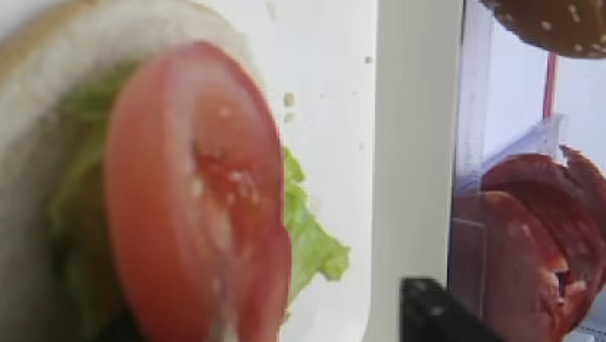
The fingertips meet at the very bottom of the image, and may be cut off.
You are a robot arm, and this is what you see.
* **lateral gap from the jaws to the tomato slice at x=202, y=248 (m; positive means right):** -0.014
